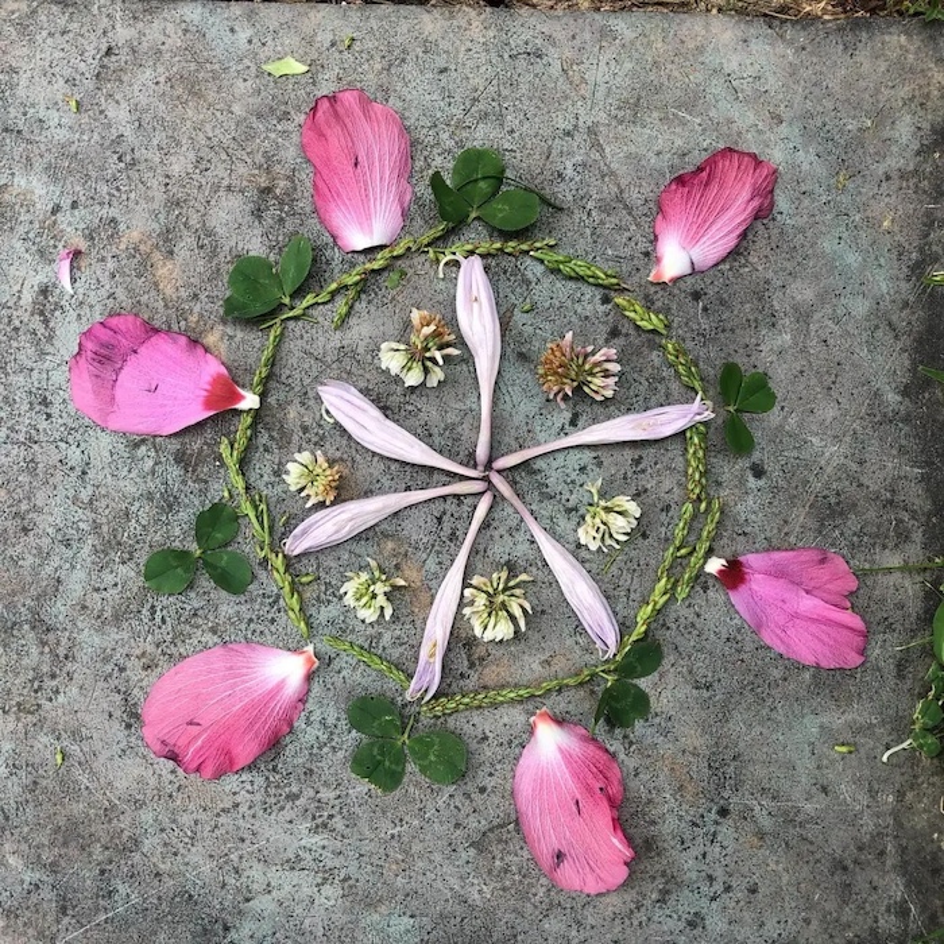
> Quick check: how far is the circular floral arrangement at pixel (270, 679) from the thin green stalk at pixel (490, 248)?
121 mm
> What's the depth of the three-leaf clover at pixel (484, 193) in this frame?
360 mm
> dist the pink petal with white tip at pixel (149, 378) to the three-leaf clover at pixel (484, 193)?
95 mm
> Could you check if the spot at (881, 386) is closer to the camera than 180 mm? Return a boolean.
false
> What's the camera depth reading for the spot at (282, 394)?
366 mm
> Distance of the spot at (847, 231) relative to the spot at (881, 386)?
40 mm
